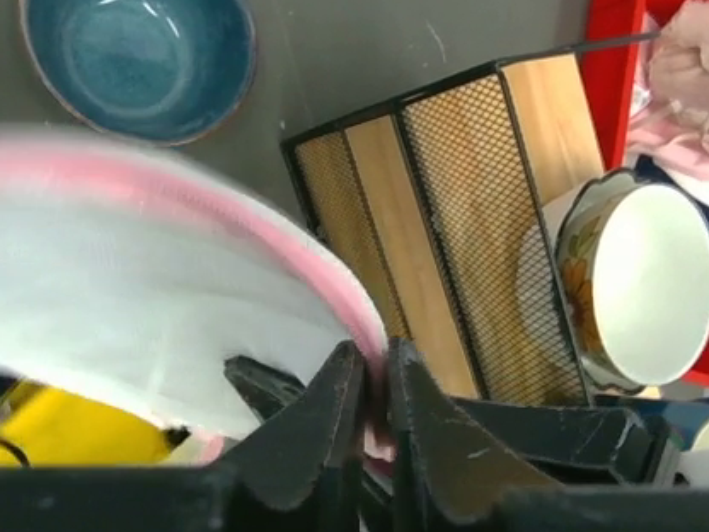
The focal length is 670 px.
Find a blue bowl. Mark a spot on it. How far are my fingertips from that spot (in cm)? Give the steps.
Where the fingertips would meet: pixel (374, 356), depth: about 14.9 cm
Blue bowl: pixel (135, 21), depth: about 45.2 cm
Forward = object depth - fingertip depth = 45.2 - 14.9 = 30.3 cm
Right of the fingertips: about -16.1 cm
Down from the fingertips: about -18.9 cm
Total distance = sqrt(forward^2 + right^2 + down^2) = sqrt(30.3^2 + (-16.1)^2 + (-18.9)^2) = 39.2 cm
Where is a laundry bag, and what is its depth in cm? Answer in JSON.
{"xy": [91, 268], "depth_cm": 18.5}
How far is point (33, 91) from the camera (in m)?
0.43
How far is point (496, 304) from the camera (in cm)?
41.8
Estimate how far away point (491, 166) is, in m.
0.40
